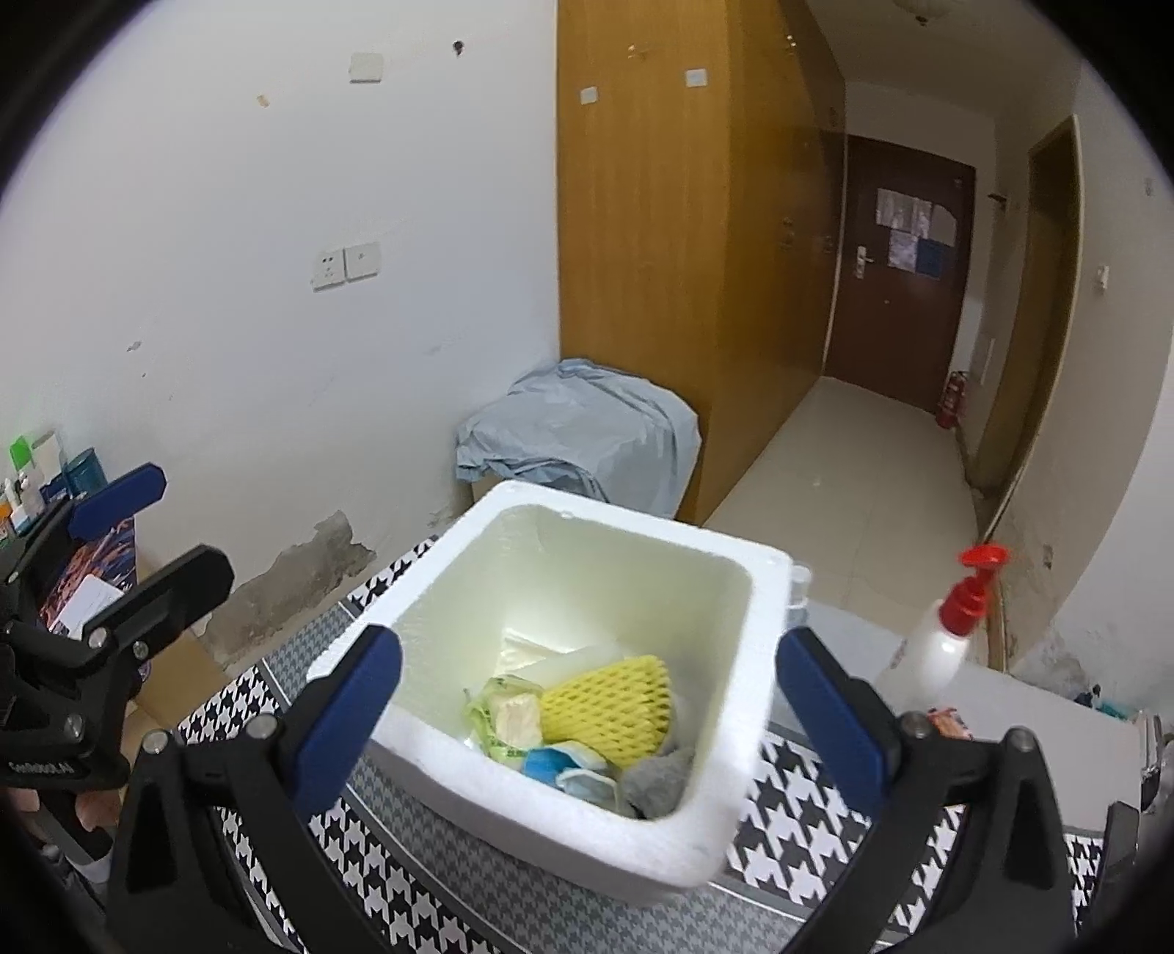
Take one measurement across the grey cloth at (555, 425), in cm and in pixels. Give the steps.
Real size ≈ 67.9 cm
Edge pixels: (478, 412), (699, 451)
Size in the image = sqrt((699 - 478)^2 + (451 - 412)^2) = 224 px
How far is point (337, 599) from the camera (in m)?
1.144
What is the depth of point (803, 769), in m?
0.260
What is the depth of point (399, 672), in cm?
10.5
